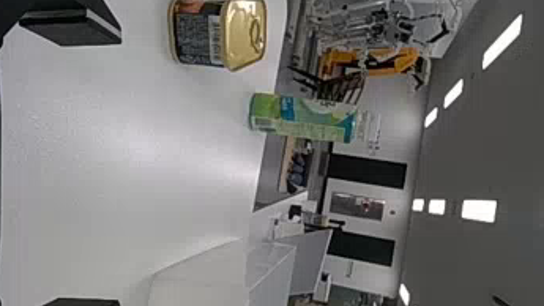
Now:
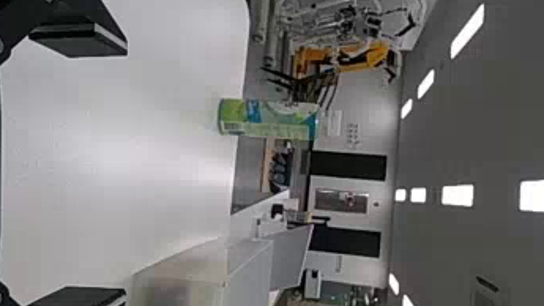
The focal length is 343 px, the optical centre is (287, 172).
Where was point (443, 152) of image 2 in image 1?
[467, 164]
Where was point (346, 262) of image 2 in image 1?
[357, 268]
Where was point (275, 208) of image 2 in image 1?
[293, 210]
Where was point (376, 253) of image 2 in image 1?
[388, 261]
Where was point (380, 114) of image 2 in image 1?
[404, 121]
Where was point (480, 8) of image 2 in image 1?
[517, 19]
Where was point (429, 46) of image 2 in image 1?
[461, 55]
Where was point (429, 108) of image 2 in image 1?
[455, 118]
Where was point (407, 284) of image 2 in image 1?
[419, 297]
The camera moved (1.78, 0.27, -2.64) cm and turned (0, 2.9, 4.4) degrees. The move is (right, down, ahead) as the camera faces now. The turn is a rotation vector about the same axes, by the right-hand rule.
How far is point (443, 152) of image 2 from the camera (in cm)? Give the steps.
Same point in image 1: (467, 164)
Lens distortion: small
With the camera's turn undone = (467, 164) rotated by (0, -2.9, -4.4) degrees = (444, 151)
Parallax in x = 444 - 443 = 1 px, too small to triangulate
Estimated depth ~ 589.2 cm
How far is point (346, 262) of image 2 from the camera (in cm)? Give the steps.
Same point in image 1: (357, 268)
Lens distortion: small
With the camera's turn undone = (357, 268) rotated by (0, -2.9, -4.4) degrees = (346, 262)
Parallax in x = 346 - 346 = 0 px, too small to triangulate
Estimated depth ~ 1038.1 cm
